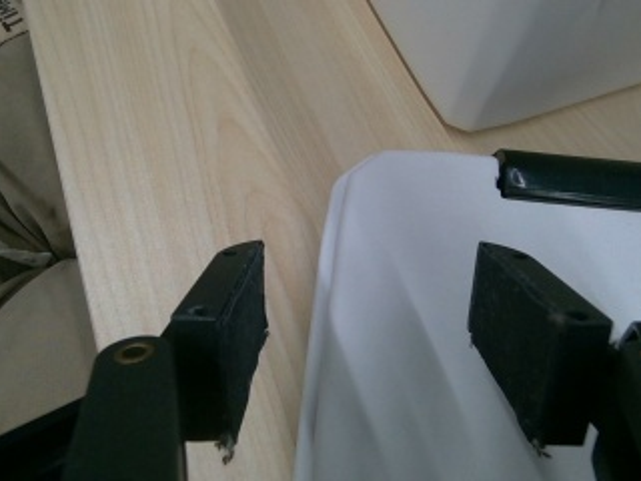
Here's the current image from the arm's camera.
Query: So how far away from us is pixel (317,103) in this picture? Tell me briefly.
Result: Around 193 mm.
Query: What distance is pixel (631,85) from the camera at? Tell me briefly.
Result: Approximately 193 mm.
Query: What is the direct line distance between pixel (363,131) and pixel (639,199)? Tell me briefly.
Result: The distance is about 106 mm.
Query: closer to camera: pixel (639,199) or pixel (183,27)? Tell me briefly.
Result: Pixel (639,199) is in front.
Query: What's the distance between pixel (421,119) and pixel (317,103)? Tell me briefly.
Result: Estimated: 47 mm.
